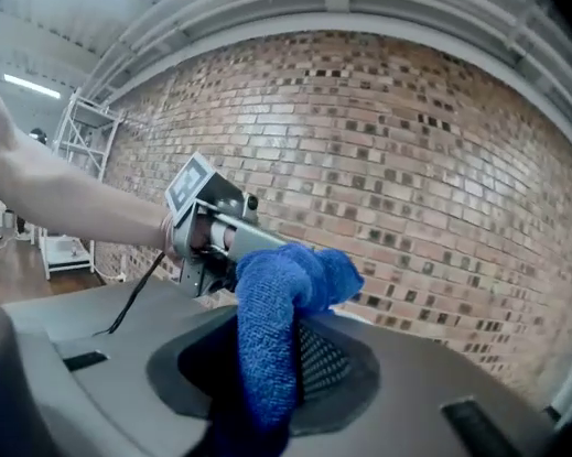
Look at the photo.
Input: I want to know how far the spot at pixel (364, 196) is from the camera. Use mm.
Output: 623 mm
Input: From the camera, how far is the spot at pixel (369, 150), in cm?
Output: 61.6 cm
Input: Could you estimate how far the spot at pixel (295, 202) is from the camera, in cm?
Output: 68.8 cm
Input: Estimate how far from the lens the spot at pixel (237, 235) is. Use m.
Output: 0.140 m
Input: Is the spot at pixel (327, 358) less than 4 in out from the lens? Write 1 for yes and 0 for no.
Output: 1
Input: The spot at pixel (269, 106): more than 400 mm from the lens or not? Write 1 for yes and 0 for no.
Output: 1
